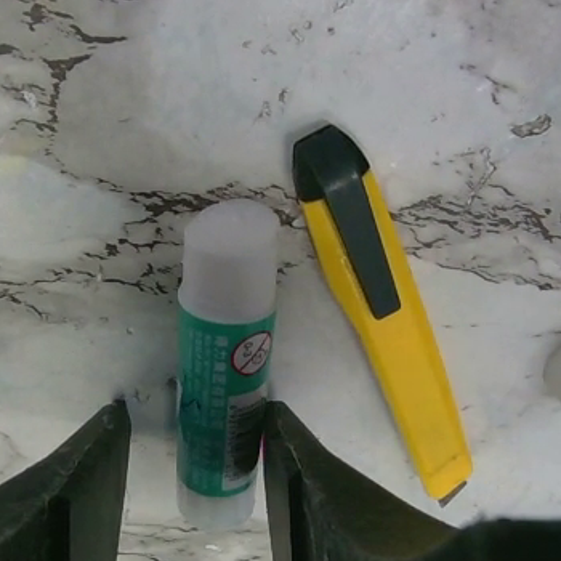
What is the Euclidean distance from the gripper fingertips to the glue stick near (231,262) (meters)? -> ~0.048 m
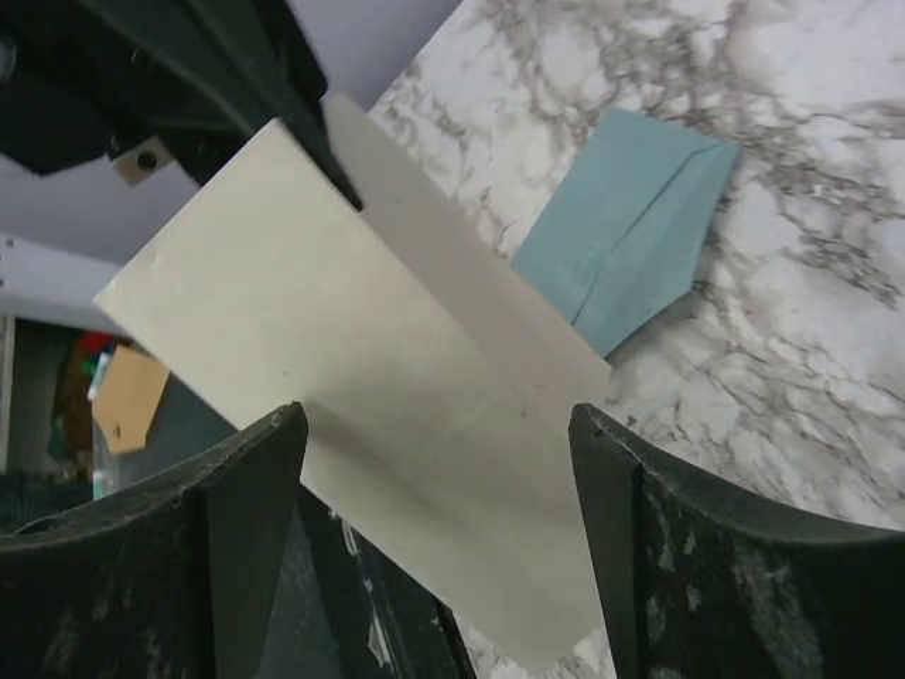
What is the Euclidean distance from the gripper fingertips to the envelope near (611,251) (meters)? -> ~0.334 m
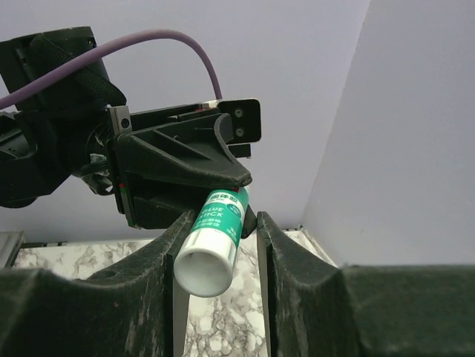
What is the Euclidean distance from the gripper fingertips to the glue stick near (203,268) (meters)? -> ~0.057 m
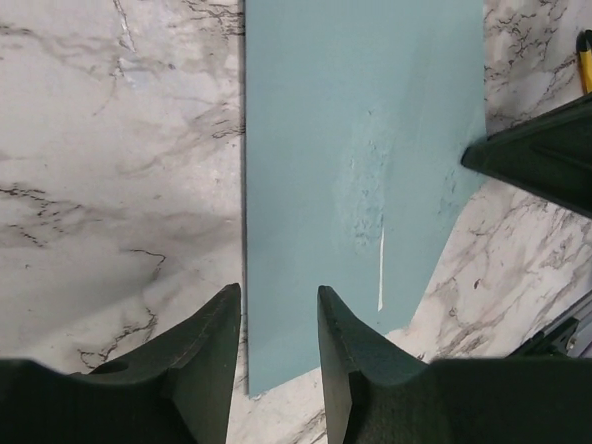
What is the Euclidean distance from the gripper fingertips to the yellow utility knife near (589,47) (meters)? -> ~0.302 m
